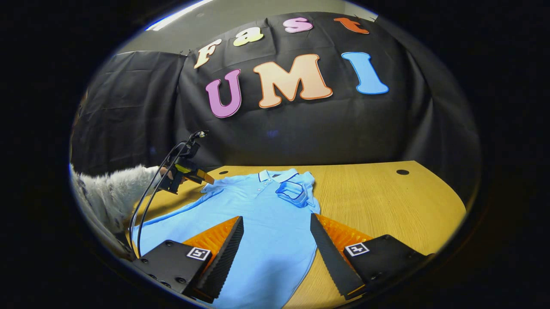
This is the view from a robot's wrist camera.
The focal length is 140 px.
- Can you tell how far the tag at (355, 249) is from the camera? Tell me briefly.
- 0.059 metres, roughly.
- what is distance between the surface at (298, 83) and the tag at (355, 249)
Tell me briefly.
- Roughly 0.708 metres.
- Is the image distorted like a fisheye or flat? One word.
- Fisheye
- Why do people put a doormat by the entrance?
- To wipe dirt off shoes
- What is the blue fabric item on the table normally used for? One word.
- Wearing
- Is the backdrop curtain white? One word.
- No
